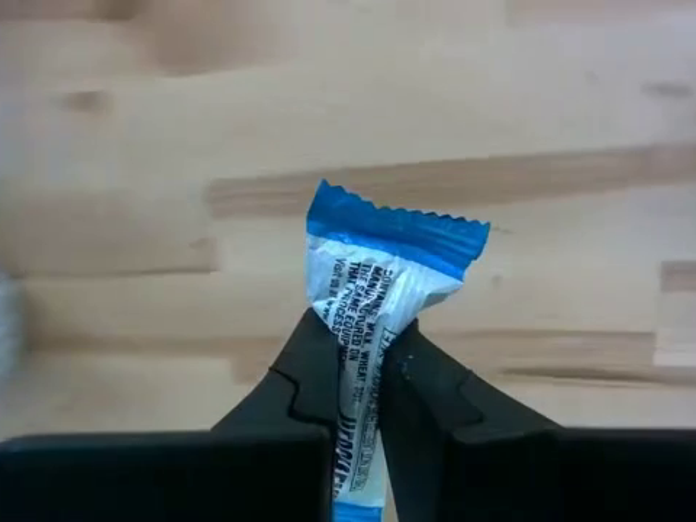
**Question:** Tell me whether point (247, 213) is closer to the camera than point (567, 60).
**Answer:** Nope

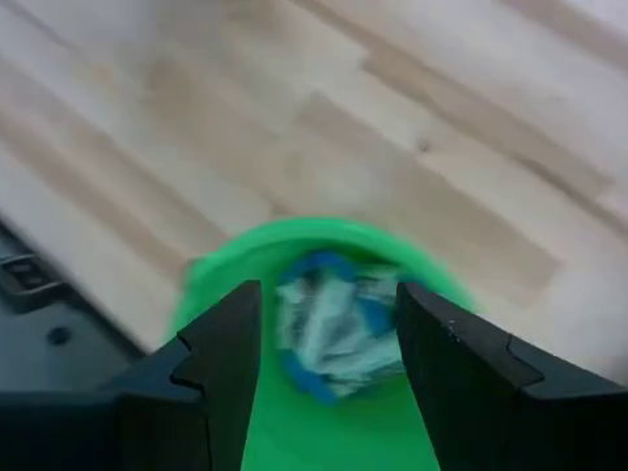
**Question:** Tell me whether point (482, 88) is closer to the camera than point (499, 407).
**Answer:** Nope

